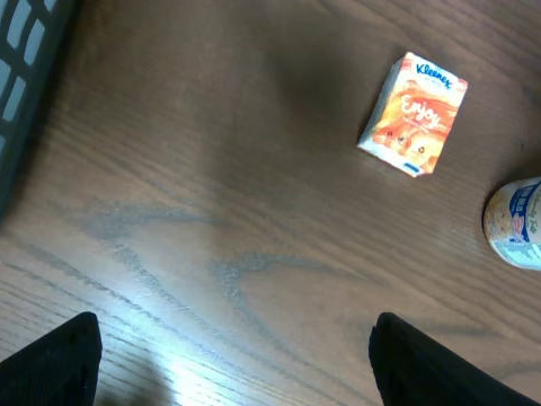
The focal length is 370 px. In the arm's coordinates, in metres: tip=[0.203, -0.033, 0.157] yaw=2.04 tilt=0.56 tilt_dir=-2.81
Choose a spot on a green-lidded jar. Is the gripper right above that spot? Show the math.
Green-lidded jar: at (538, 212)
Going straight down, the gripper lands at: (211, 273)
Gap right in the picture ≈ 0.204 m
Gap up in the picture ≈ 0.044 m
Picture right, in the arm's axes = (cos(yaw), sin(yaw)) = (cos(2.04), sin(2.04)) = (-0.452, 0.892)
Picture up, in the arm's axes = (-sin(yaw), cos(yaw)) = (-0.892, -0.452)
Move = gap right · picture right + gap up · picture up = 0.204 · (-0.452, 0.892) + 0.044 · (-0.892, -0.452) = (-0.131, 0.162) m
Goal = tip + move = (0.203, -0.033) + (-0.131, 0.162) = (0.072, 0.129) m
Distance to move = √((-0.131)² + 0.162²) = 0.208 m
Lined up (within 0.02 m)? 0.208 ≥ 0.02, so no
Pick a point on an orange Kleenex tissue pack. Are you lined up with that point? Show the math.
Orange Kleenex tissue pack: at (407, 130)
Going straight down, the gripper lands at: (211, 273)
Gap right in the picture ≈ 0.130 m
Gap up in the picture ≈ 0.100 m
Picture right, in the arm's axes = (cos(yaw), sin(yaw)) = (cos(2.04), sin(2.04)) = (-0.452, 0.892)
Picture up, in the arm's axes = (-sin(yaw), cos(yaw)) = (-0.892, -0.452)
Move = gap right · picture right + gap up · picture up = 0.130 · (-0.452, 0.892) + 0.100 · (-0.892, -0.452) = (-0.148, 0.071) m
Goal = tip + move = (0.203, -0.033) + (-0.148, 0.071) = (0.055, 0.038) m
Distance to move = √((-0.148)² + 0.071²) = 0.164 m
Lined up (within 0.02 m)? 0.164 ≥ 0.02, so no
